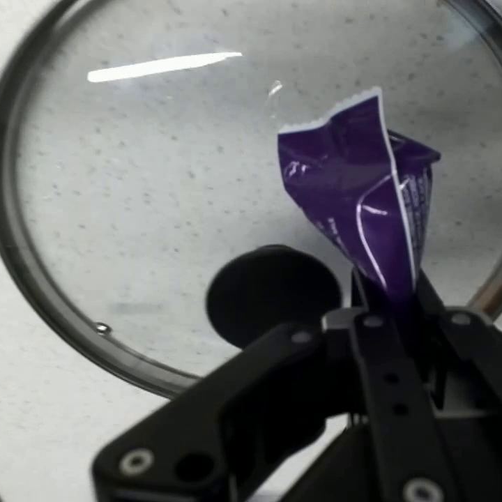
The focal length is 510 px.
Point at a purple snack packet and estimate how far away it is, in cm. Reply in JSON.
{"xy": [355, 166], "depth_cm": 14.0}
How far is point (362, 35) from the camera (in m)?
0.217
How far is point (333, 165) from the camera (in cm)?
14.3
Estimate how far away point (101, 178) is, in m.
0.251
